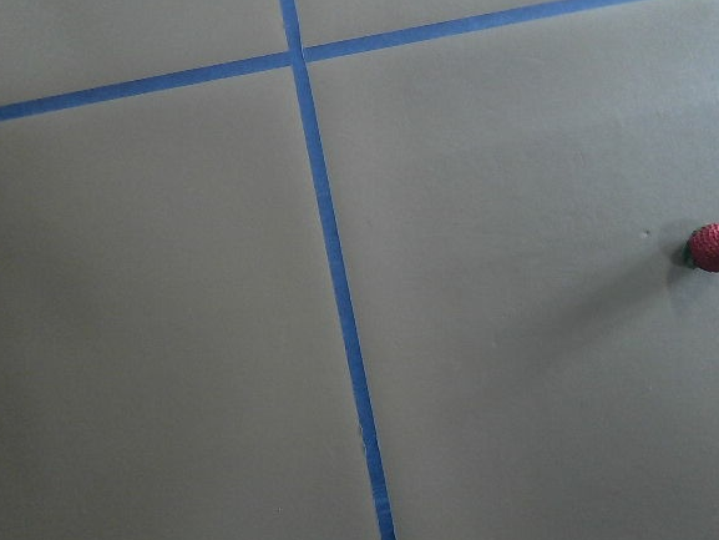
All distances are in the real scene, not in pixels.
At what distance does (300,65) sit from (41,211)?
0.197 m

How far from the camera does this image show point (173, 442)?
1.257 ft

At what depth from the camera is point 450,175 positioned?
384 mm

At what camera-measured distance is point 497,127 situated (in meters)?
0.384

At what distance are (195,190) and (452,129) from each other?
176 millimetres

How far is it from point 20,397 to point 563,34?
433mm

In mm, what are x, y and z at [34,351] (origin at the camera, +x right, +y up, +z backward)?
(-215, -54, -384)

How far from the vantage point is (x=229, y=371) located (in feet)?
1.258

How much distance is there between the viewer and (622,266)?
38.3cm

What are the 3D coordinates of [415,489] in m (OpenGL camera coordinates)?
(0.037, -0.145, -0.382)

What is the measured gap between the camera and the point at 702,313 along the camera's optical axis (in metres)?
0.382

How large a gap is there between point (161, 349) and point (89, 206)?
10.6 cm

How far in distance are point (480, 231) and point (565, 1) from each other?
6.42 inches

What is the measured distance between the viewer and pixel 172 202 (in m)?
0.385

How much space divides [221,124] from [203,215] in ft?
0.202

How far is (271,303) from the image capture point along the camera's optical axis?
0.384 m

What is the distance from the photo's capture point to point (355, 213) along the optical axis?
384 millimetres

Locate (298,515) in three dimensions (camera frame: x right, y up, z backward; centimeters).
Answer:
(-4.0, -16.2, -38.2)
